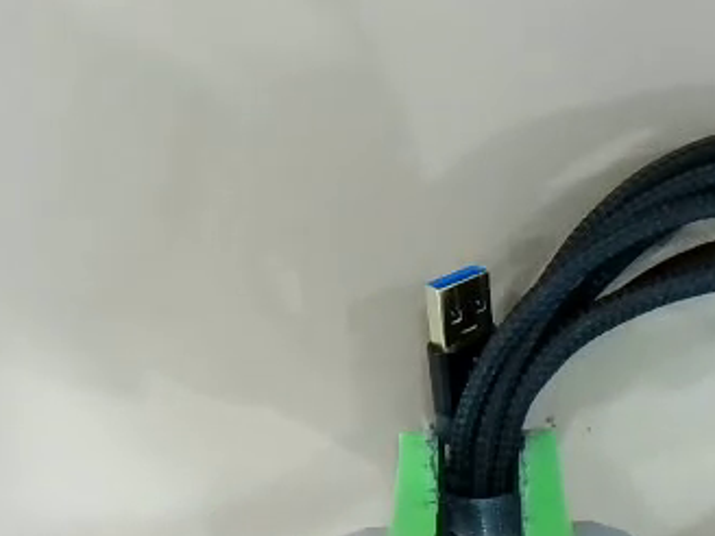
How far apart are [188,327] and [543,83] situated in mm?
83

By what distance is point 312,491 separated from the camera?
168mm

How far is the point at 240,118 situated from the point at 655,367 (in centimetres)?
9.8

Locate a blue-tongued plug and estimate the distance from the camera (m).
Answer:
[458, 321], 0.148 m

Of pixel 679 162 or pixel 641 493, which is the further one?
pixel 641 493

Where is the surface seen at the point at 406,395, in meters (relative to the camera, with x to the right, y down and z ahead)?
(0.010, 0.026, 0.160)

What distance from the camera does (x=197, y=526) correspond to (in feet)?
0.56

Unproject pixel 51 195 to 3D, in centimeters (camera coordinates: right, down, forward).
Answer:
(-6.1, -1.4, 14.8)

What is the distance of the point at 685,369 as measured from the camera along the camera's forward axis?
0.517ft

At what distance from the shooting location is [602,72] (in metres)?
0.14

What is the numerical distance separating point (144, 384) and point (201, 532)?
1.53 inches

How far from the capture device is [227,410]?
6.38 inches

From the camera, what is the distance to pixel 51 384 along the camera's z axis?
161mm

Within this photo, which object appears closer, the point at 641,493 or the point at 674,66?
the point at 674,66

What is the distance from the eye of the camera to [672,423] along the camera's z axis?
0.16 meters

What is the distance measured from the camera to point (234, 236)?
150 mm

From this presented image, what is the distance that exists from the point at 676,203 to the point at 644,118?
2.0 centimetres
